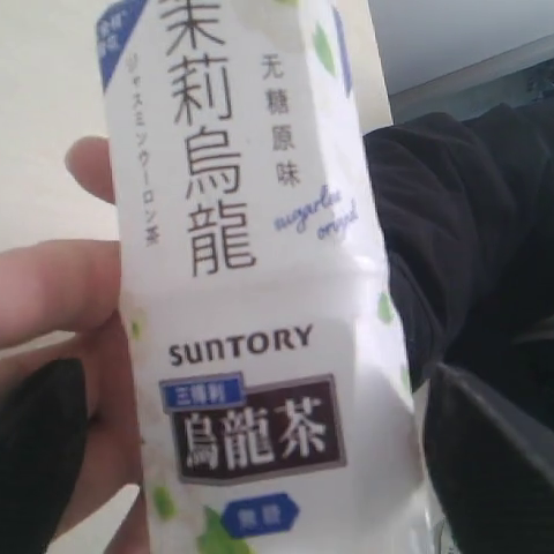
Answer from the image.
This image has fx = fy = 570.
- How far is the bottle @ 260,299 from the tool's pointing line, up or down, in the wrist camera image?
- up 3.3 centimetres
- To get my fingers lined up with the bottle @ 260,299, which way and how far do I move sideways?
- left 0.1 centimetres
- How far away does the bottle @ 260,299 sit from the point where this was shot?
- approximately 9.1 centimetres
